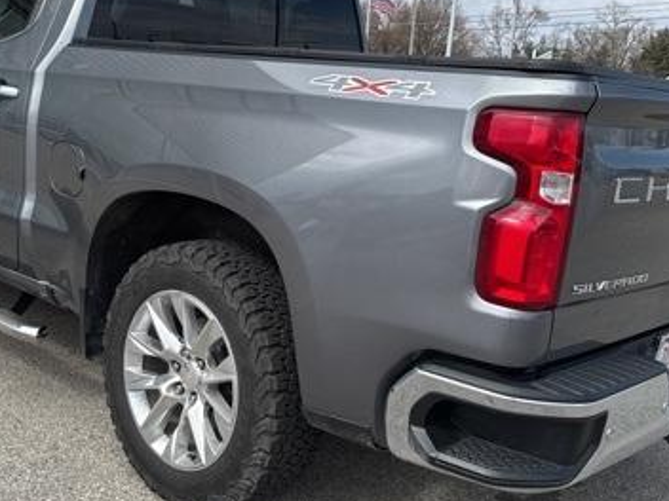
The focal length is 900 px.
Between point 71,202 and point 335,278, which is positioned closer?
point 335,278

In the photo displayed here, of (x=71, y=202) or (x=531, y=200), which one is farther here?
(x=71, y=202)

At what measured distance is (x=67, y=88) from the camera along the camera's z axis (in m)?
3.09

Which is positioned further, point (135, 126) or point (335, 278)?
point (135, 126)

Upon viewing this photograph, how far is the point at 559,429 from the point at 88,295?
1.70 meters

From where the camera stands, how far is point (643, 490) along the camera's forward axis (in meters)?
3.42

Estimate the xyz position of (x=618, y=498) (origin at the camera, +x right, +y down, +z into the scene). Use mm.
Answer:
(1023, 894, 3343)

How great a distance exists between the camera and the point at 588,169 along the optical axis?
2174 mm

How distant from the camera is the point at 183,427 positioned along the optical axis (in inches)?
112

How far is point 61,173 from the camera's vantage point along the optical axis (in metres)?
3.11

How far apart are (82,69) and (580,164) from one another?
1.77 m

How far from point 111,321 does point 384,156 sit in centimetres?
124

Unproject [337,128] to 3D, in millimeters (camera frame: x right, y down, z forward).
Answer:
(6, -323, 2357)

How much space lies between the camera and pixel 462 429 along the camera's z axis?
234cm

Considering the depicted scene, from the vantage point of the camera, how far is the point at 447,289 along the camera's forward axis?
218 cm

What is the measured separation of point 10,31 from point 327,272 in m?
1.89

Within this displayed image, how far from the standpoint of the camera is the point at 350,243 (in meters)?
2.32

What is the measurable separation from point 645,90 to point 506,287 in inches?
26.6

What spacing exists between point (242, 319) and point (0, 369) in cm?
184

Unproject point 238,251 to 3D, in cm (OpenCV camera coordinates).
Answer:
(-29, 0, 270)

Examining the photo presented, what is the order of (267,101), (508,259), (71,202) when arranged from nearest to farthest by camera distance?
(508,259) → (267,101) → (71,202)

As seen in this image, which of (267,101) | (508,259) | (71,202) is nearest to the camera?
(508,259)

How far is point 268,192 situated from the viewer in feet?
8.09
